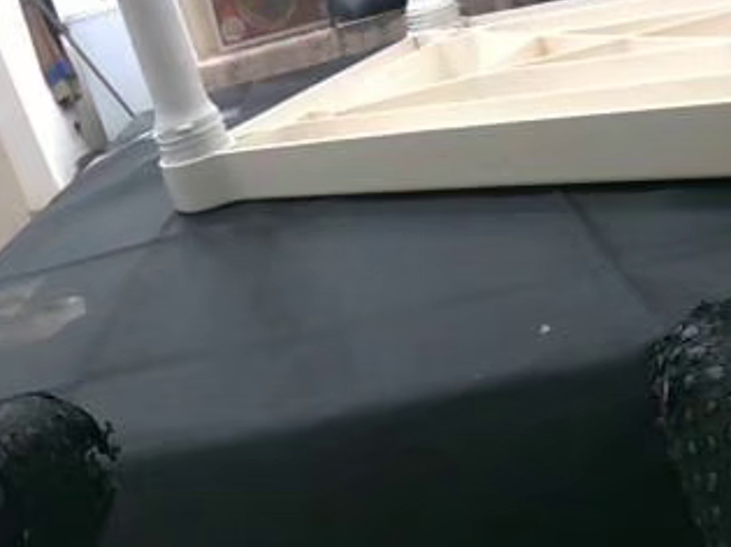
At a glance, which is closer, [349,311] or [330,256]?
[349,311]

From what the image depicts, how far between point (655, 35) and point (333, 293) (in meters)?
0.31

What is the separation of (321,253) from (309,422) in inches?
6.98

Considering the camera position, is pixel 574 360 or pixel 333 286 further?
pixel 333 286

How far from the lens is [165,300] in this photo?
488 millimetres

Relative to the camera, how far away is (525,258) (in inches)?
16.26

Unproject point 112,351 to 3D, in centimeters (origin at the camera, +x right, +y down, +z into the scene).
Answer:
(-11.9, 3.6, 43.7)

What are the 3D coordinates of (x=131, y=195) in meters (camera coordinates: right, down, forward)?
(-0.185, -0.061, 0.740)

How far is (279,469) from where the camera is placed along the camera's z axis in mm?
324

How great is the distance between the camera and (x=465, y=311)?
1.231 feet

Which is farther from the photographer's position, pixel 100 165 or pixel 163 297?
pixel 100 165

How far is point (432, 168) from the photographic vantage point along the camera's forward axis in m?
0.54

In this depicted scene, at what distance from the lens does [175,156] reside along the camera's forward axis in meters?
0.64

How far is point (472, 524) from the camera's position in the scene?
0.32 m

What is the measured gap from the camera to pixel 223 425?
336 millimetres

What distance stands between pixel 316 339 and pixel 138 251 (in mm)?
242

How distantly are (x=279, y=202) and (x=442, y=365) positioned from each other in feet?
0.98

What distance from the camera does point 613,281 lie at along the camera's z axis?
1.201 feet

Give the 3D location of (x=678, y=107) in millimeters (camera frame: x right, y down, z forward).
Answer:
(142, -75, 444)

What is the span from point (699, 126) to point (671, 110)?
0.01 meters

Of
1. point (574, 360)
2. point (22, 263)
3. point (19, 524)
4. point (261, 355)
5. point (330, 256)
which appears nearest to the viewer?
point (19, 524)

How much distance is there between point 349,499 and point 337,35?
1.18 metres

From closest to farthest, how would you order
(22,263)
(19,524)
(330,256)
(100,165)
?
(19,524) → (330,256) → (22,263) → (100,165)
